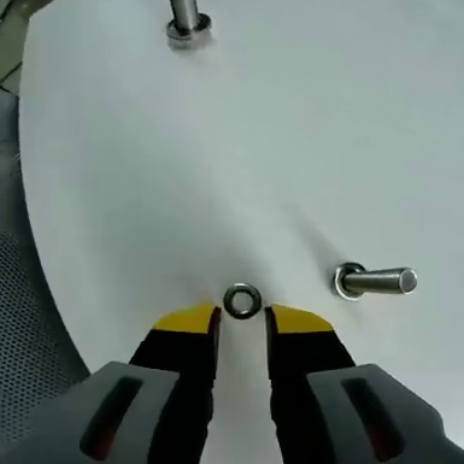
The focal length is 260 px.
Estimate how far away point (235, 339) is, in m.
0.119
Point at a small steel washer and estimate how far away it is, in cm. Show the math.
Location: (242, 301)
Opposite edges: (223, 301), (262, 301)
Size in the image = 262 − 223 = 39 px
True size ≈ 2.0 cm
Depth = focal length × true size / size in the image = 260 × 2.0 / 39 = 13.3 cm
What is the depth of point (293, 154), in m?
0.150
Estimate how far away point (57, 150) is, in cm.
16.0
